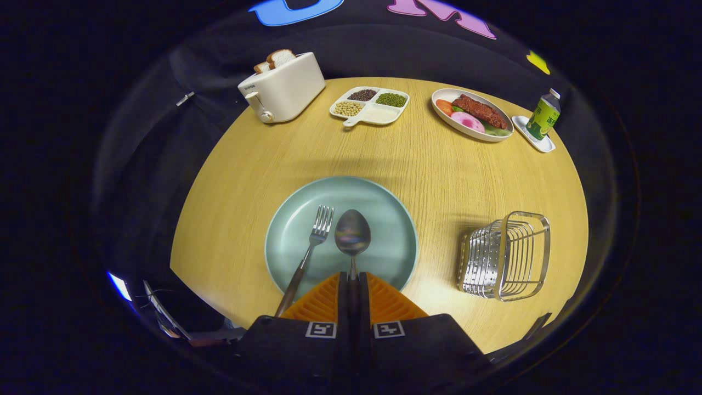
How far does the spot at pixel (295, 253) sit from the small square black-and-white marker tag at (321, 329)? 19.3 centimetres.
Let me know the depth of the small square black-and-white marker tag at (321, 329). 6.0 centimetres.
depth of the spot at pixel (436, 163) 27.3 centimetres.
